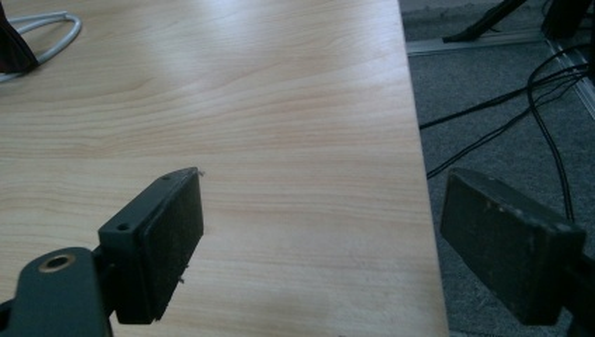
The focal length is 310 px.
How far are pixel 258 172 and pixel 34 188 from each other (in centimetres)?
15.4

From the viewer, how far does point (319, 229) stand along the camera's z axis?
0.456 feet

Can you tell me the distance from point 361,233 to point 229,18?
24.8 centimetres

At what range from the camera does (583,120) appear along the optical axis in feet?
2.988

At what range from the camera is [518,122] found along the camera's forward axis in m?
0.954

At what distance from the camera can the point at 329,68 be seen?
0.209 m

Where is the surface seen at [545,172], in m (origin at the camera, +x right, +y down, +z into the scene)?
(0.690, 0.011, 0.841)

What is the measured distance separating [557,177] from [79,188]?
1.058 m

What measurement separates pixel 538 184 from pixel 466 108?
1.095 feet

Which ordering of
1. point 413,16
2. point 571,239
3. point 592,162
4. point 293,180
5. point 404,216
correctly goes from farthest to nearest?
point 413,16 → point 592,162 → point 293,180 → point 404,216 → point 571,239

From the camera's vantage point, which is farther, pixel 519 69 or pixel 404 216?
pixel 519 69

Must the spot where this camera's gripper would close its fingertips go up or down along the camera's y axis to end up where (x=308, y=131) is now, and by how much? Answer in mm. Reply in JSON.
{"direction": "up", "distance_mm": 28}

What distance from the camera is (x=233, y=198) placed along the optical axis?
0.159 metres

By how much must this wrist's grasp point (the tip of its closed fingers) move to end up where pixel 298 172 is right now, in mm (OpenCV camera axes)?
(-8, -5, 48)

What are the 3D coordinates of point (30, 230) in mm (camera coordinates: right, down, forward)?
(-154, 36, 175)

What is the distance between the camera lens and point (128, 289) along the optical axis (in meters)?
0.066

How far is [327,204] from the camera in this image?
146mm

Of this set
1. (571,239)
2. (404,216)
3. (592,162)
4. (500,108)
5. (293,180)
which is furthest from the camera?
(500,108)

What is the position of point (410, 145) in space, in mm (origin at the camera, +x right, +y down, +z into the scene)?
(58, -12, 156)

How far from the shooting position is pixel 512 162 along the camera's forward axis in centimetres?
88.0

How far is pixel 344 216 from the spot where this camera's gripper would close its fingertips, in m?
0.035

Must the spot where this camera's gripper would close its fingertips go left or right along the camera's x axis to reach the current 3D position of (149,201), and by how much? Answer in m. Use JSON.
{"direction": "left", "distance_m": 0.046}

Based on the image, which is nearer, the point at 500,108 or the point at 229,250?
the point at 229,250

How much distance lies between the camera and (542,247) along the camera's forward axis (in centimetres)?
6.2

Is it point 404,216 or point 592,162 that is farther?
point 592,162

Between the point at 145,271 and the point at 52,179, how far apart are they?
0.184 m

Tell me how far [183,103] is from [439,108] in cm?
103.5
